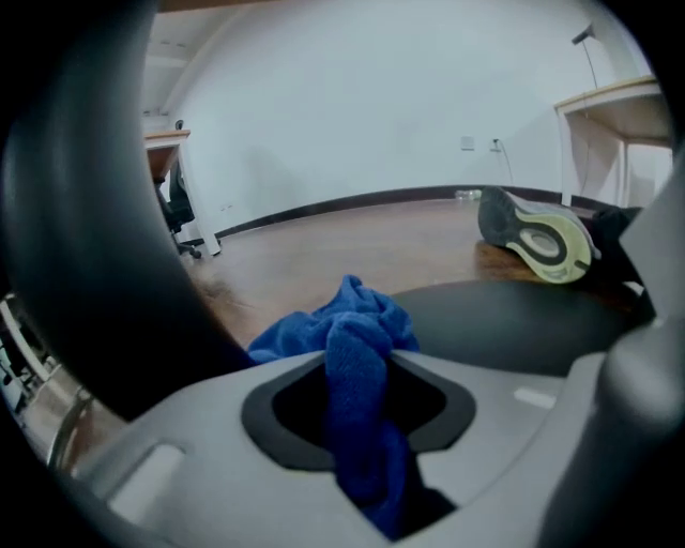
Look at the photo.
<question>The cloth seen at (x=348, y=322) is how far from the camera?</question>
<answer>Roughly 4 inches</answer>
<question>The spot at (x=432, y=187) is how far from the camera?</question>
<answer>Roughly 39 inches</answer>
<question>The spot at (x=420, y=193) is how far from the camera?</question>
<answer>Roughly 40 inches</answer>
<question>The spot at (x=270, y=132) is how far from the camera?</question>
<answer>Roughly 38 inches</answer>
<question>The spot at (x=402, y=130) is how far from the camera?</question>
<answer>Roughly 32 inches</answer>
<question>The spot at (x=257, y=149) is how far from the camera?</question>
<answer>Roughly 41 inches</answer>
